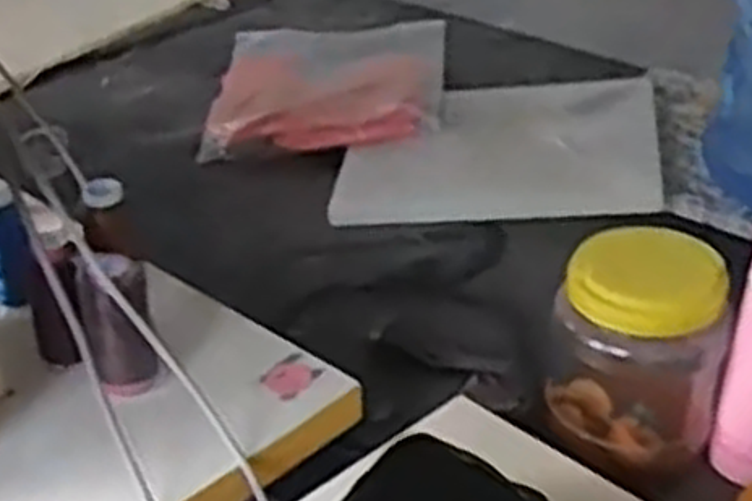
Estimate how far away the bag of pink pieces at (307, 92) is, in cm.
154.7
